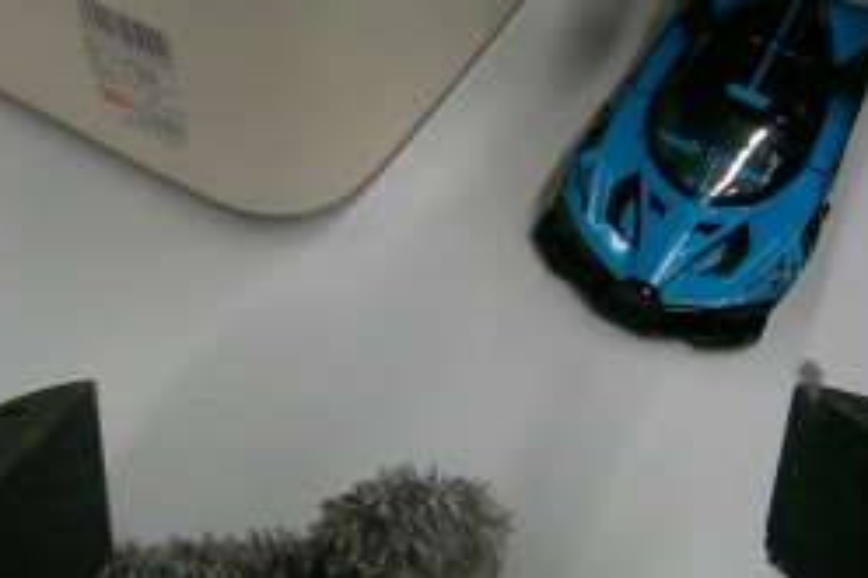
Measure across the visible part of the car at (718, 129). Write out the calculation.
Actual size ≈ 6.3 cm
Edges: (626, 82), (828, 187)
Size in the image = sqrt((828 - 626)^2 + (187 - 82)^2) = 228 px
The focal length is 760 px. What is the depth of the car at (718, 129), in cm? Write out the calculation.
Depth = focal length * actual size / size in the image = 760 * 6.3 / 228 = 21.0 cm
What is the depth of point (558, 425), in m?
0.193
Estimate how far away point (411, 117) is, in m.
0.222
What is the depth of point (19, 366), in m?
0.191
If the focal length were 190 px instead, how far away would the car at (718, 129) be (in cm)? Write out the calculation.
Depth = focal length * actual size / size in the image = 190 * 6.3 / 228 = 5.2 cm
